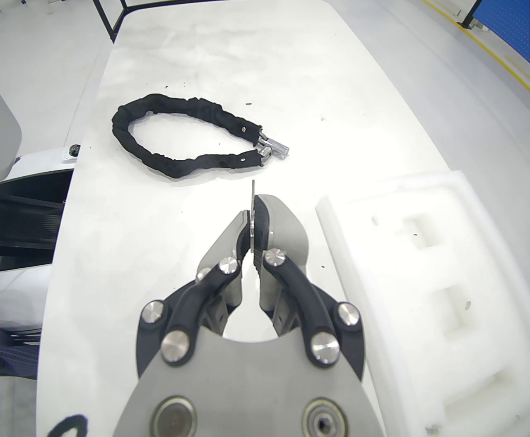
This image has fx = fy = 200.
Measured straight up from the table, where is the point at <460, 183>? 1.7in
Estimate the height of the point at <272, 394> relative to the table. 7.3in
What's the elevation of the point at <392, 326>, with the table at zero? 1.3in
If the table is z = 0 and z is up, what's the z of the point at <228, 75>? 0.0in
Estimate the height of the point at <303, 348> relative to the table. 7.0in
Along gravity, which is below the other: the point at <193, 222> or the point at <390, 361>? the point at <193, 222>
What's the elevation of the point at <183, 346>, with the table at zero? 7.1in
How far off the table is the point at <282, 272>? 6.5in
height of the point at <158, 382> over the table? 7.2in
